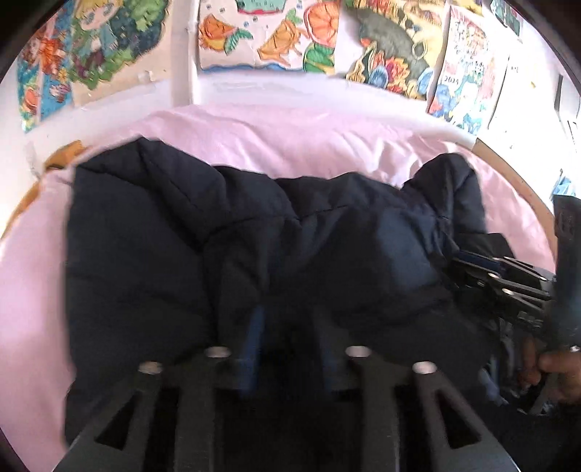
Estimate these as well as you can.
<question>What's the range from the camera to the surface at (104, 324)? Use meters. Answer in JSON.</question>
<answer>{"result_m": 0.081}</answer>
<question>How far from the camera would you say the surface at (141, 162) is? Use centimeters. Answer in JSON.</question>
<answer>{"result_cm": 12.7}</answer>
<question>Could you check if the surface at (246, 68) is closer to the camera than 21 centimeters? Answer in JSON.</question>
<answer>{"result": false}</answer>
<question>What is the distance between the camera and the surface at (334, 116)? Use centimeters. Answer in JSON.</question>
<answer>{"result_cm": 35.9}</answer>
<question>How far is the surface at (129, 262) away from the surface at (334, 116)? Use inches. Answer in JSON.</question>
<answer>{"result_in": 16.1}</answer>
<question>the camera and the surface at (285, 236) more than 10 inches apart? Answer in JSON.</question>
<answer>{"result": false}</answer>
